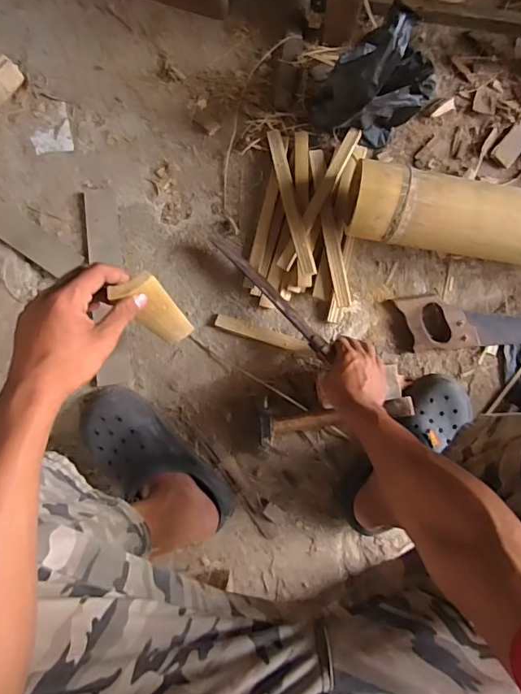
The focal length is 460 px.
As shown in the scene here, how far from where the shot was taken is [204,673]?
1.368 ft

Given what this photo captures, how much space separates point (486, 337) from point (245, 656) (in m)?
0.61

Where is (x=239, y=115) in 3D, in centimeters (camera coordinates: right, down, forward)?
(-3.8, -41.4, 77.1)

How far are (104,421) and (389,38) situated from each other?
2.155 feet

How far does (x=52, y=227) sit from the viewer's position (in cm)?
77.2

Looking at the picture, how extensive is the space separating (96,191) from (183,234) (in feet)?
0.55

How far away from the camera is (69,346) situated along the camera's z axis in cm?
37.7

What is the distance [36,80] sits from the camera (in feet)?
2.57

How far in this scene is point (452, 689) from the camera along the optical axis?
1.304 feet

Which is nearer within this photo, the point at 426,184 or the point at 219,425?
the point at 426,184

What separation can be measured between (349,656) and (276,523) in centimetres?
36.4

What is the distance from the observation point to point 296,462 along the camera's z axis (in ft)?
2.58

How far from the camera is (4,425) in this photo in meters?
0.36

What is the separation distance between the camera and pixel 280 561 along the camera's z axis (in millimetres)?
786

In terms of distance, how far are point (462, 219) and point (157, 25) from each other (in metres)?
0.66

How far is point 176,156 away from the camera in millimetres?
777

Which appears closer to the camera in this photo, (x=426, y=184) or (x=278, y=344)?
(x=426, y=184)

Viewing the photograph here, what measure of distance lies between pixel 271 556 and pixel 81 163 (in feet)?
2.39

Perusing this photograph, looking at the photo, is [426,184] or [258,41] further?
[258,41]

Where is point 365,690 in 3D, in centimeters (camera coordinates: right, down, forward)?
(8.4, 26.9, 41.4)

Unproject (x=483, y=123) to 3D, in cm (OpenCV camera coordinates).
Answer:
(40.2, -40.5, 77.7)
